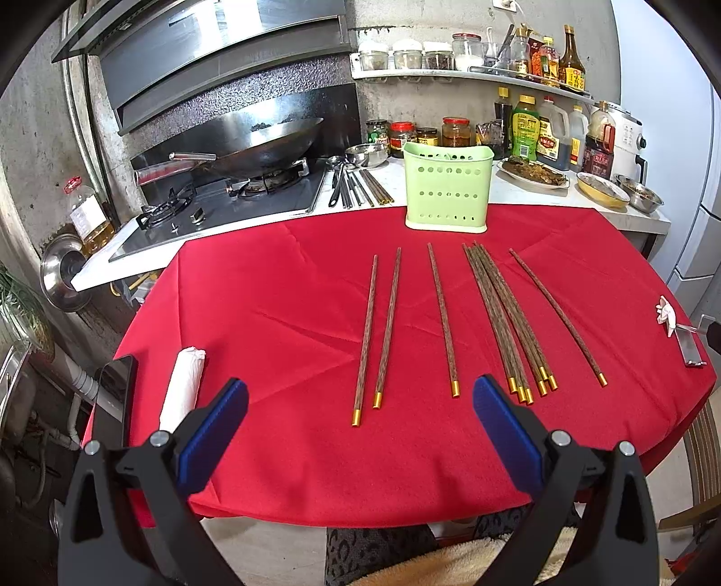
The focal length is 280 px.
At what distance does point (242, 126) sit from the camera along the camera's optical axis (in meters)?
0.74

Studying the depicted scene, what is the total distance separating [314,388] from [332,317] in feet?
0.32

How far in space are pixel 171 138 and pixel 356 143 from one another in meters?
0.71

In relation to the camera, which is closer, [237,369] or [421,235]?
[237,369]

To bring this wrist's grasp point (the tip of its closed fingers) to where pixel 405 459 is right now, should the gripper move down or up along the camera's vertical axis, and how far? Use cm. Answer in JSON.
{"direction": "down", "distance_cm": 9.8}

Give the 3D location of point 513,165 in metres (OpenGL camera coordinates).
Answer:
(0.421, 0.381, -0.612)

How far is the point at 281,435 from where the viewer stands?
235mm

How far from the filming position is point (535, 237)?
1.343 feet

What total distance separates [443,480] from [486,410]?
0.14 metres

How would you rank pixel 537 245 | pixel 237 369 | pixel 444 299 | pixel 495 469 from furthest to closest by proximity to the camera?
pixel 537 245 → pixel 444 299 → pixel 237 369 → pixel 495 469

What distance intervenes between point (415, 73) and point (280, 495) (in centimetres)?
87.9

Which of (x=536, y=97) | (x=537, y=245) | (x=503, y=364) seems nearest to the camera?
(x=503, y=364)

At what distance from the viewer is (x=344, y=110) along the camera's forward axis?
724 millimetres

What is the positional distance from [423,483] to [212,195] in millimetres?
913

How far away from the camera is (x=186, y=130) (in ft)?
2.33

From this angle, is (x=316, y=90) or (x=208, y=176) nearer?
(x=316, y=90)

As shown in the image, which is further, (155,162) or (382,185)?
(155,162)

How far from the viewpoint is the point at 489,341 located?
0.28m

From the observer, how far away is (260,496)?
0.19 m

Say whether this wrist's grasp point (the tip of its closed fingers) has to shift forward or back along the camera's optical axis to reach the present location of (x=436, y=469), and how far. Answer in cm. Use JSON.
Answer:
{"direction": "forward", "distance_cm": 6.8}

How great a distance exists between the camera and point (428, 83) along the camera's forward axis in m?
0.65

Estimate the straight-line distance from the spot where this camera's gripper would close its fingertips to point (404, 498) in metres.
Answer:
0.14

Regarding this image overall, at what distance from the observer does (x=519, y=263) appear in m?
0.36

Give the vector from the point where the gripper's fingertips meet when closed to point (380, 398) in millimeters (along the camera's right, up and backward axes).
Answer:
(19, -54, -120)

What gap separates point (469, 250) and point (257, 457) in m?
0.39

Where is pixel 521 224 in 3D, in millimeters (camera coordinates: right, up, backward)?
(299, 148, -439)

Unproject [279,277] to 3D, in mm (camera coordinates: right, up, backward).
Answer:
(-120, 39, -404)
